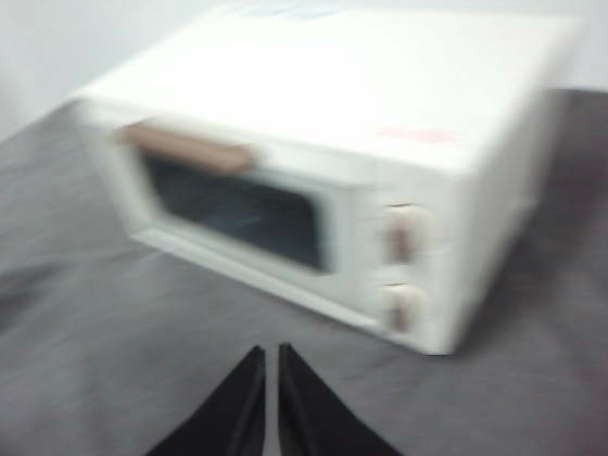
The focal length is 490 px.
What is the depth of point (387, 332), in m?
0.39
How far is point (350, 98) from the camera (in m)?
0.34
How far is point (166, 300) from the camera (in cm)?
51.4
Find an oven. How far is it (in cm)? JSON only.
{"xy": [337, 168], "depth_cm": 31.2}
